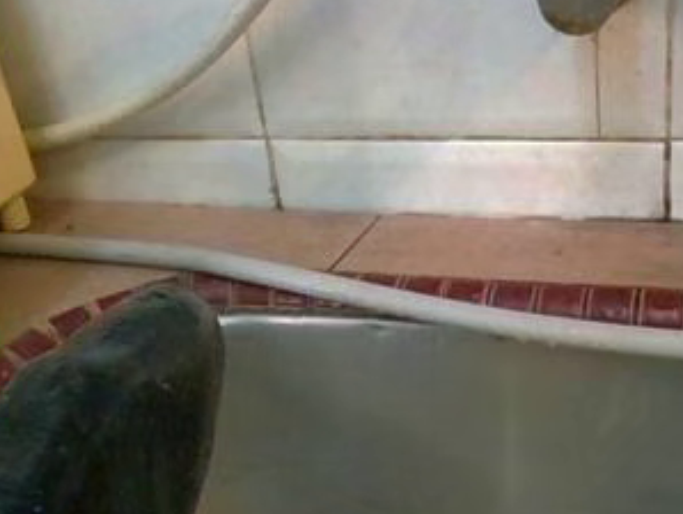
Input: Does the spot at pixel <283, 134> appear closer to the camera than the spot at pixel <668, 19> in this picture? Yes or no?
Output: No.
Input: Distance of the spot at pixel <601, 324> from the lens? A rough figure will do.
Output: 32 cm.
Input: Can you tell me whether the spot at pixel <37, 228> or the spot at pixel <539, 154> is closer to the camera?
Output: The spot at pixel <539, 154>.
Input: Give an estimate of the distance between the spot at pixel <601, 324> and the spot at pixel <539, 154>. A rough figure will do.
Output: 10 cm.
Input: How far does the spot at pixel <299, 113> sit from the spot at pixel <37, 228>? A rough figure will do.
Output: 15 cm.
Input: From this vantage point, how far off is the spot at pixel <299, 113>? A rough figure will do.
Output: 44 cm.
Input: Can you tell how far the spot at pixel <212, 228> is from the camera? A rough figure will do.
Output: 45 cm.
